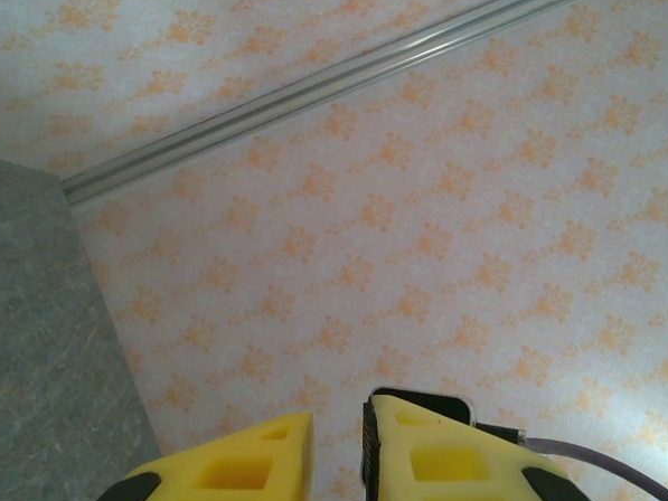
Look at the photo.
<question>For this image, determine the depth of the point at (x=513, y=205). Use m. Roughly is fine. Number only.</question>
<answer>0.63</answer>
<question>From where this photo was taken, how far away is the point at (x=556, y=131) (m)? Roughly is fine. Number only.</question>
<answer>0.62</answer>
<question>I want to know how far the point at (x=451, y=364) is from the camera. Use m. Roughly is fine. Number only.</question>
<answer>0.63</answer>
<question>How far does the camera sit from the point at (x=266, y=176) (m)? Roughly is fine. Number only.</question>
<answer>0.65</answer>
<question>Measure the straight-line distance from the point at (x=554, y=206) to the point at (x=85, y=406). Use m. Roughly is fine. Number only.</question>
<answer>0.66</answer>
